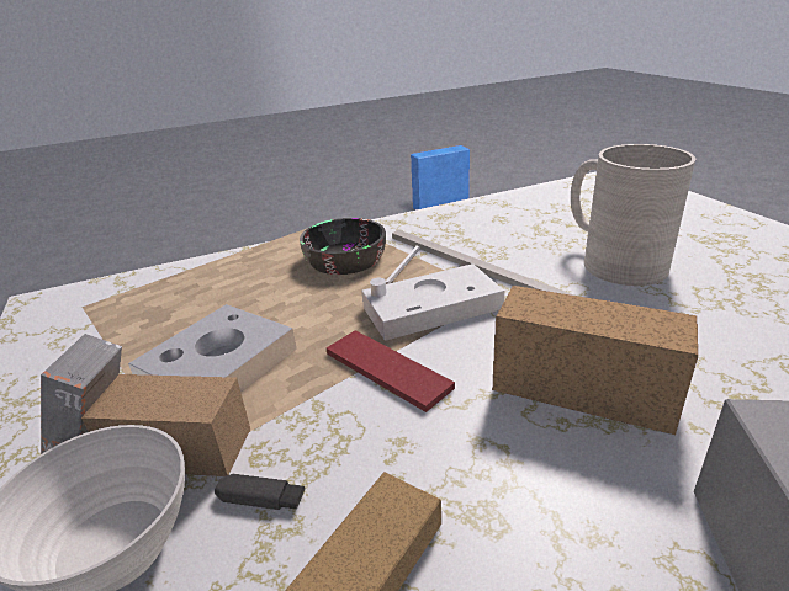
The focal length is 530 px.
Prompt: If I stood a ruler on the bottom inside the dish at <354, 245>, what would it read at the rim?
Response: 1 inch.

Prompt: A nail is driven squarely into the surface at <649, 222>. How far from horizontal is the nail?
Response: 0°.

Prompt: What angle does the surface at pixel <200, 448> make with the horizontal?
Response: 90°.

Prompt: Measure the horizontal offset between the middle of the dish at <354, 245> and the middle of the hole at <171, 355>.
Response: 9 inches.

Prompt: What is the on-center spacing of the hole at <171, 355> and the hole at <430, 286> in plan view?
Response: 9 inches.

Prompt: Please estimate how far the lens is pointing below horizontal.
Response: 30°.

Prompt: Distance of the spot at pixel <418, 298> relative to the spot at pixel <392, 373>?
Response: 3 inches.

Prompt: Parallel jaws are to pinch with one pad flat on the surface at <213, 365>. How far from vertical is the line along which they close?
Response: 0°.

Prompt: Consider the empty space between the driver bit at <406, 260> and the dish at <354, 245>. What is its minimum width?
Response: 1 inch.

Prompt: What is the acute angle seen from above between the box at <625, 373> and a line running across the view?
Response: 25°.

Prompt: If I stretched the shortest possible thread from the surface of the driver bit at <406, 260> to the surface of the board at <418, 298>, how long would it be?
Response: 1 inch.

